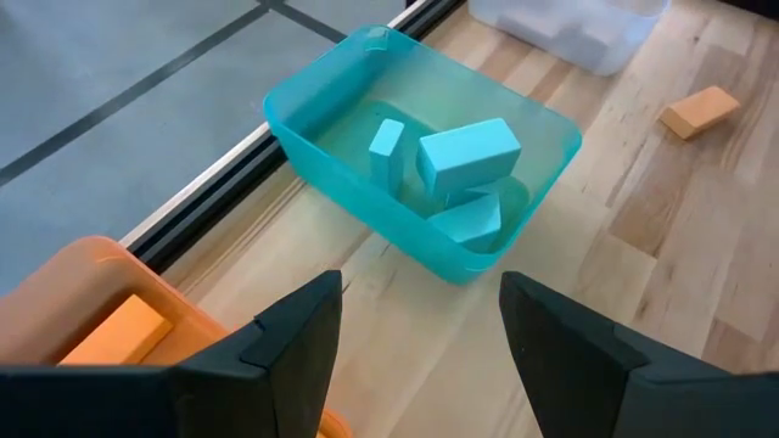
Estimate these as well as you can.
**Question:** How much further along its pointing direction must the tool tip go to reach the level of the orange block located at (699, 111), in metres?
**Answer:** The orange block located at (699, 111) is 0.254 m ahead.

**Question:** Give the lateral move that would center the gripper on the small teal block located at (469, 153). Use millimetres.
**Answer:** Probably 38 mm to the right.

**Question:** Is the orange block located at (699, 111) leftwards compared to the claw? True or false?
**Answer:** false

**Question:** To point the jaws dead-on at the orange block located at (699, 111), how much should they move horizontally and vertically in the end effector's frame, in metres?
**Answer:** Aligning the claw with the orange block located at (699, 111) in gripper coordinates takes 0.254 m to the right and 0.031 m up.

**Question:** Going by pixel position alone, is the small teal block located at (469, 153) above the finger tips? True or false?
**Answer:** True.

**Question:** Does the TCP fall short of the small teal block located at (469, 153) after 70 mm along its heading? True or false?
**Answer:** true

